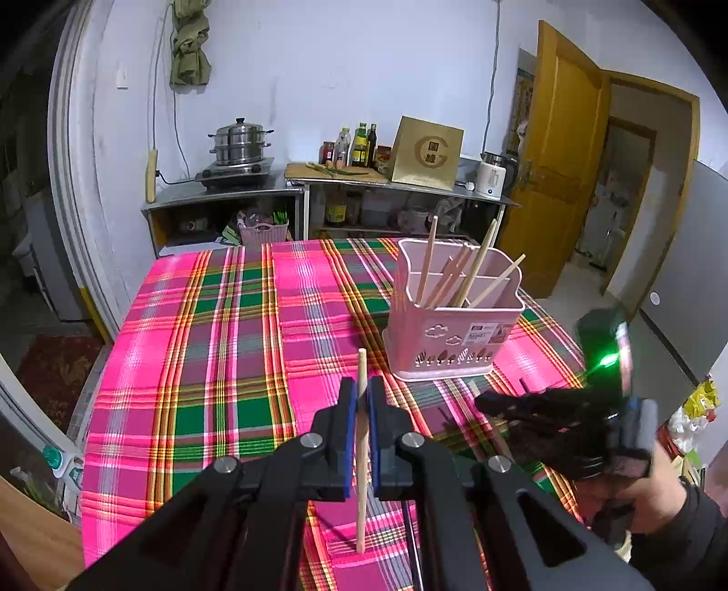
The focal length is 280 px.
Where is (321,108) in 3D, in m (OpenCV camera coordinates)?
(-0.205, -1.087, 1.195)

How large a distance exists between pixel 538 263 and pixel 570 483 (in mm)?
1856

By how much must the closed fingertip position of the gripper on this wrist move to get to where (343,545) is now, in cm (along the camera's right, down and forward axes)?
(-1.4, 16.2, 4.4)

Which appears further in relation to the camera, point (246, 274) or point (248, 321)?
point (246, 274)

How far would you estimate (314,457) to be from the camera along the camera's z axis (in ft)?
0.240

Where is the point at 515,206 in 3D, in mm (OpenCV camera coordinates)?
(827, -566, 1245)

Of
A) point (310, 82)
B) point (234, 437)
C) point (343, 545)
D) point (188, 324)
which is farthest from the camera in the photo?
point (310, 82)

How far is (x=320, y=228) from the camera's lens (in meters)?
1.492

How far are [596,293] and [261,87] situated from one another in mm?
3446

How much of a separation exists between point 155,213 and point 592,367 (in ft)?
4.653

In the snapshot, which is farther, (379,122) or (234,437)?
(379,122)

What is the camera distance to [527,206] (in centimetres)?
134.2

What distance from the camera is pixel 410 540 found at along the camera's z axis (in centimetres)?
18.0

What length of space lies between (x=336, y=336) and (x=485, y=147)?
5.792ft

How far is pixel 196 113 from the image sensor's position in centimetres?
102.9

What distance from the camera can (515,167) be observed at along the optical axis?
1.131 meters

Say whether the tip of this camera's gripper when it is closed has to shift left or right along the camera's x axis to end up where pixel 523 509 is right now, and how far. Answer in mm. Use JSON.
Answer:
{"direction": "right", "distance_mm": 42}

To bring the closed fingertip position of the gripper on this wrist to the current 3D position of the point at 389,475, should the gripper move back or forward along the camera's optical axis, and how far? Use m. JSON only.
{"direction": "back", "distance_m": 0.064}

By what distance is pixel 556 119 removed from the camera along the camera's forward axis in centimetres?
101.3

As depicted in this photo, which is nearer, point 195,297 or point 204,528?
point 204,528

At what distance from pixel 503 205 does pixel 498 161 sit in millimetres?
248

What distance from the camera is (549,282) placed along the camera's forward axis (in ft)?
6.087

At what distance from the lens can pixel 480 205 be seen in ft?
5.043

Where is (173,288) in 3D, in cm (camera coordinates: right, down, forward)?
(-33.1, -4.2, 41.7)

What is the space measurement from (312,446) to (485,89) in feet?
6.493

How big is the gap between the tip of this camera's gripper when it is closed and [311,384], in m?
0.194

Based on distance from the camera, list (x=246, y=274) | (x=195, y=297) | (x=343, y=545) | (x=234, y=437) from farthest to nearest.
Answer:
(x=246, y=274), (x=195, y=297), (x=234, y=437), (x=343, y=545)
